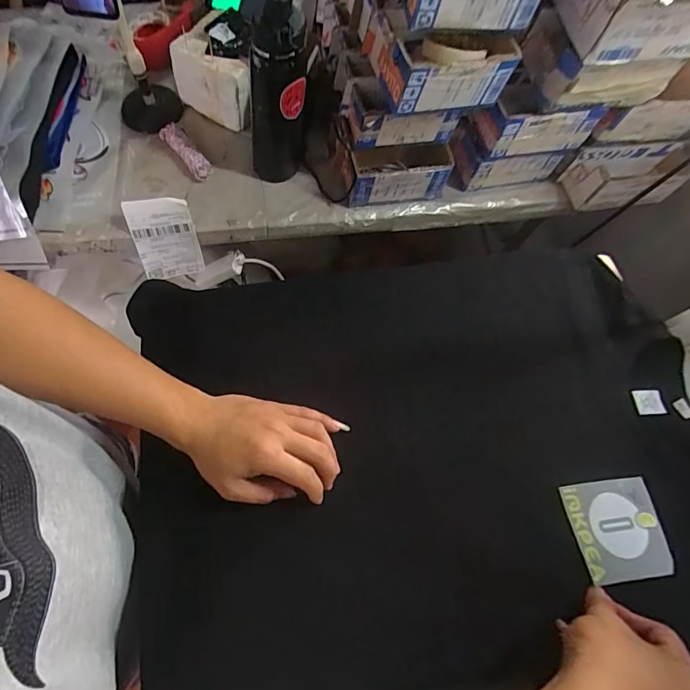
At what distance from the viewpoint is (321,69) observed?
2.663ft

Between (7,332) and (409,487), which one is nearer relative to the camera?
(7,332)

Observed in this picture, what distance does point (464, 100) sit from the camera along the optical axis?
0.615 m

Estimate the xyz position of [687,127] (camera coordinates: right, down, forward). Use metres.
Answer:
(0.525, -0.343, 0.755)

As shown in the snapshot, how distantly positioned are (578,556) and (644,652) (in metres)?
0.101

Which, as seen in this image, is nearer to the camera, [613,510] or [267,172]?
[613,510]

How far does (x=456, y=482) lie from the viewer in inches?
19.02

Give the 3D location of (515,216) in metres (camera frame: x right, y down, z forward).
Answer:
(0.287, -0.227, 0.808)

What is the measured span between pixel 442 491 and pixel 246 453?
0.211 m

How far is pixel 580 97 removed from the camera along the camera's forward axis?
63.5cm

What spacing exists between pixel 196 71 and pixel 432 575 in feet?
2.633

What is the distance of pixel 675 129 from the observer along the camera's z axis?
0.754m

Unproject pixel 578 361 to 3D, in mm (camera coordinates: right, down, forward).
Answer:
(251, 15, 536)

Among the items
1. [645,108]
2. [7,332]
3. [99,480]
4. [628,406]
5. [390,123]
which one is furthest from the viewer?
[645,108]

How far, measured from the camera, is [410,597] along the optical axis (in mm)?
447

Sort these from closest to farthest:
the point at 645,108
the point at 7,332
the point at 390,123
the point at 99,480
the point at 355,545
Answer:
1. the point at 7,332
2. the point at 99,480
3. the point at 355,545
4. the point at 390,123
5. the point at 645,108

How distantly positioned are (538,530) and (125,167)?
0.781 m

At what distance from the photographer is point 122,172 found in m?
0.706

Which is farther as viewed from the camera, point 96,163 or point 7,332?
point 96,163

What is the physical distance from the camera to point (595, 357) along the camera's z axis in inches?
21.54

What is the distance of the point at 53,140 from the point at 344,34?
499 mm

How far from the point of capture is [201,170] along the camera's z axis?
2.358 ft

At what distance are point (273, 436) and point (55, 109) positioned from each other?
2.206ft
